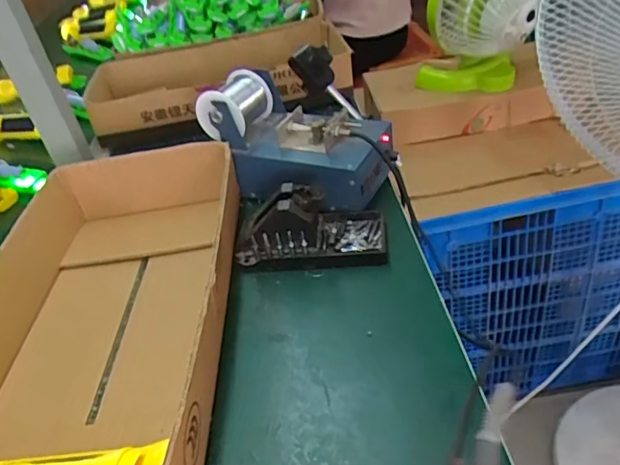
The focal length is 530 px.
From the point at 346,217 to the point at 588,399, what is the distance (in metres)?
0.85

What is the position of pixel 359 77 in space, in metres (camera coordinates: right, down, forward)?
(0.115, -0.361, 1.243)

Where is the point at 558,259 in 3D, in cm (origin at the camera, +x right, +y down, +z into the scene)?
(45.5, 5.0, 97.6)

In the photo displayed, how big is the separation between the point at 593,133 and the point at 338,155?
0.29 metres

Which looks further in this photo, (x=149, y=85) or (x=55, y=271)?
(x=149, y=85)

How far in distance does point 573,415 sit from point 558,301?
264 millimetres

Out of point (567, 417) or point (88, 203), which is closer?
point (88, 203)

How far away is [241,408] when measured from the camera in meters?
0.43

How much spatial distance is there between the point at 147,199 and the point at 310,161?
20.9 cm

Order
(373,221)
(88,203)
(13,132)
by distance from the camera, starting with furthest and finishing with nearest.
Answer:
(13,132) > (88,203) > (373,221)

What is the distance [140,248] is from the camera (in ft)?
1.96

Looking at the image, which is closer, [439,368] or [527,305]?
[439,368]

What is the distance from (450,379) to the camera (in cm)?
43.2

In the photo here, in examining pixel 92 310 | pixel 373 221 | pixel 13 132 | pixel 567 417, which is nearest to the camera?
pixel 92 310

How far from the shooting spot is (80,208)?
0.65 m

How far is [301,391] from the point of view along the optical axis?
436 mm

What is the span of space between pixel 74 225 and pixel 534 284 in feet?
2.63

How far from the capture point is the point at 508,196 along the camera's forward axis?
0.98m

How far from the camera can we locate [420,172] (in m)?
0.95

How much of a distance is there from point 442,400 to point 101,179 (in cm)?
45.9

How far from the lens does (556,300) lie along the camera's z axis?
3.407 feet

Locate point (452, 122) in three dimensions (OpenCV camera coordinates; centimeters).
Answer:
(28.6, -22.0, 106.6)

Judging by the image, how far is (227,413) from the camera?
0.43m
